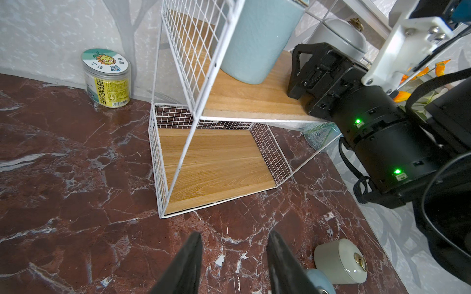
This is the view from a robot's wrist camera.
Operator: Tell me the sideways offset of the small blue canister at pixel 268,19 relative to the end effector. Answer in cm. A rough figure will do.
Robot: 3 right
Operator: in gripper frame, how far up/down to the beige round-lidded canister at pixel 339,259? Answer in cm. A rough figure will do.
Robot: 26 down
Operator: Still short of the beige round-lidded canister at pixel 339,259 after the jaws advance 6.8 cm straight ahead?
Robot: Yes.
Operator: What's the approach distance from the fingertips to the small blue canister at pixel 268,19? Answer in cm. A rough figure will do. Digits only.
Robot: 11
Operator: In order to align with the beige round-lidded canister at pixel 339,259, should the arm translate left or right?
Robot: right
